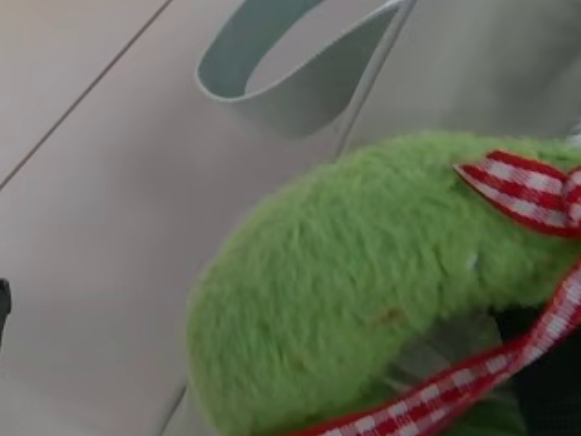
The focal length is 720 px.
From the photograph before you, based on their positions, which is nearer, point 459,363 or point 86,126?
point 459,363

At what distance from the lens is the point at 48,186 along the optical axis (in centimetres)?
25.5

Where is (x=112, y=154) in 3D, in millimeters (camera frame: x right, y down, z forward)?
(-68, -24, 270)

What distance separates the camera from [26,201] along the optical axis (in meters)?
0.250

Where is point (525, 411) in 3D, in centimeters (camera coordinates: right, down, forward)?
(2.9, 2.4, 9.2)

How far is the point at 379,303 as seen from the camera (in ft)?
0.285

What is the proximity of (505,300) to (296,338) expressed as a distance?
0.95 inches

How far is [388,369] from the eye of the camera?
0.090m

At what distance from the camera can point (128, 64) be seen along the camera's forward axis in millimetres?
302

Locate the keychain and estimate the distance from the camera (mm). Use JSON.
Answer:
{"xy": [388, 289], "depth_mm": 86}

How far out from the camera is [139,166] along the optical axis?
10.55 inches

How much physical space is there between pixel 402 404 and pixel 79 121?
222 mm

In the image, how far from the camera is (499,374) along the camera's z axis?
81 mm

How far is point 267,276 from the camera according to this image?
0.090 meters

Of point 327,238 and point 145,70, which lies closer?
point 327,238
